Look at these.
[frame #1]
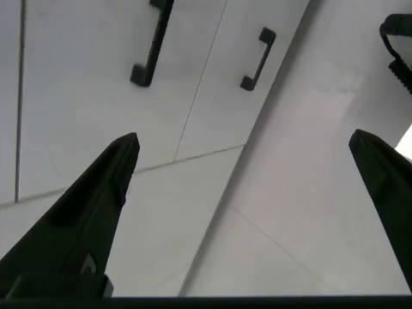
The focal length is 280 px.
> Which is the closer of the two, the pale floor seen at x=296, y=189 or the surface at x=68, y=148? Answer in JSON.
{"result": "surface at x=68, y=148"}
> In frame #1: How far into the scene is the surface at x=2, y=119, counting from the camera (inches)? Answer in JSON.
{"result_in": 10}
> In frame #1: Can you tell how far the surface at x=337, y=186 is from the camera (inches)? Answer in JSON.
{"result_in": 24}
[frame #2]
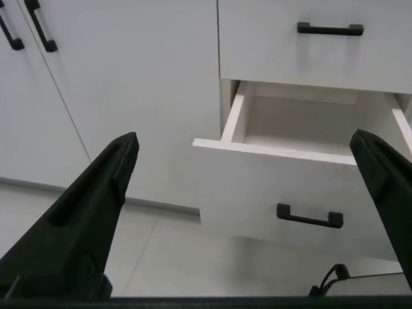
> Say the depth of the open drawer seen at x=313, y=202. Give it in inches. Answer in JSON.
{"result_in": 17}
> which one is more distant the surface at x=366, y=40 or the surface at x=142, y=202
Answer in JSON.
{"result": "surface at x=142, y=202"}
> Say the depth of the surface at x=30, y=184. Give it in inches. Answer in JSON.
{"result_in": 41}
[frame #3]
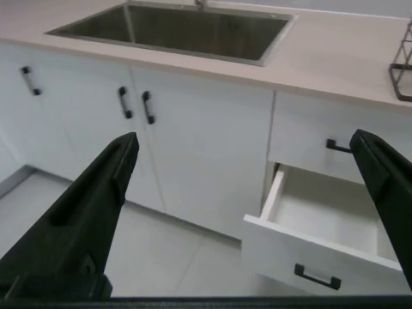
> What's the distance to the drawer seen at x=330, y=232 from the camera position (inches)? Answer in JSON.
{"result_in": 30}
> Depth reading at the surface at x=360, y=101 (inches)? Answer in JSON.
{"result_in": 21}
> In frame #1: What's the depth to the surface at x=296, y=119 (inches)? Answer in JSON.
{"result_in": 25}
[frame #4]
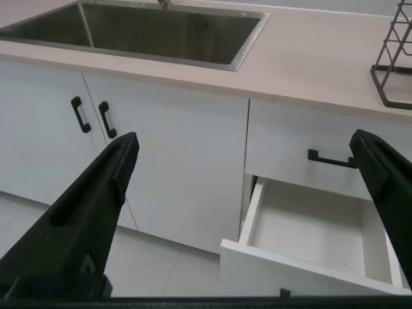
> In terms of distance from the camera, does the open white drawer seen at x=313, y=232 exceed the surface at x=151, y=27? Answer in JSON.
{"result": false}
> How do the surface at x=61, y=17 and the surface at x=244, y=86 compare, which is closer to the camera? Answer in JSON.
{"result": "surface at x=244, y=86"}
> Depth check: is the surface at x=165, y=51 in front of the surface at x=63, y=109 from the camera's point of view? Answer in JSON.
{"result": false}
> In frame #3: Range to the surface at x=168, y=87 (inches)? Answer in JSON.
{"result_in": 29}
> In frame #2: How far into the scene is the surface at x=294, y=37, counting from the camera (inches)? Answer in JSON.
{"result_in": 19}
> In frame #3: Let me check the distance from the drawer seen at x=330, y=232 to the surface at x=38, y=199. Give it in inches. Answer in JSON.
{"result_in": 49}
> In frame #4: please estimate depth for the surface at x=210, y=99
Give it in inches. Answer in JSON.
{"result_in": 23}
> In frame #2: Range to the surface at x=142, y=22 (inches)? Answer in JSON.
{"result_in": 21}
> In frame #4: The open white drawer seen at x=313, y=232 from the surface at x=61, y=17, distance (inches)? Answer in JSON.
{"result_in": 40}
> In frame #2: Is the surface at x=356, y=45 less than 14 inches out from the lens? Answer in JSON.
{"result": false}
